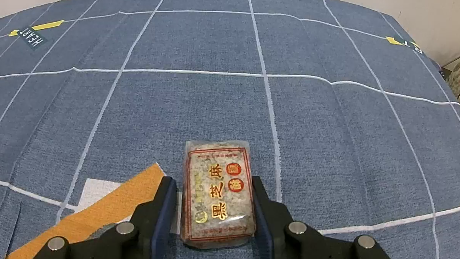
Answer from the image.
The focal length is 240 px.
the small red-bordered packet width across - 32 millimetres
distance from camera to the blue cloth seen at 367,139 - 145 millimetres
